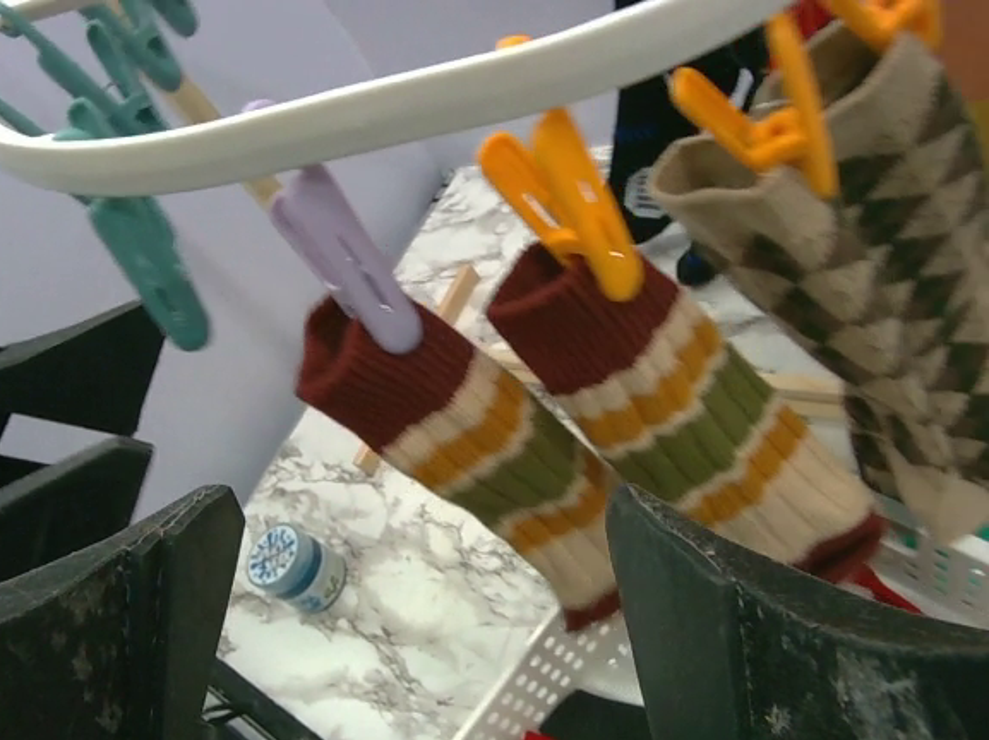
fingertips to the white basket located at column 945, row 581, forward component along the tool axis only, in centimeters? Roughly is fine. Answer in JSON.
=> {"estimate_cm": 8}
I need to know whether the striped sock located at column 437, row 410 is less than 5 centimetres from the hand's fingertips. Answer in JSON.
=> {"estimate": false}
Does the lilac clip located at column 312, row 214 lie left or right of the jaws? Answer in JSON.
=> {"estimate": "left"}
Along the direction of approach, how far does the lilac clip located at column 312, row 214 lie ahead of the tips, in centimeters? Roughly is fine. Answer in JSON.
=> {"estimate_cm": 8}
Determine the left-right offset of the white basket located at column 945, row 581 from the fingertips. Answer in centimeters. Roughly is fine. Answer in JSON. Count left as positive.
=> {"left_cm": -28}
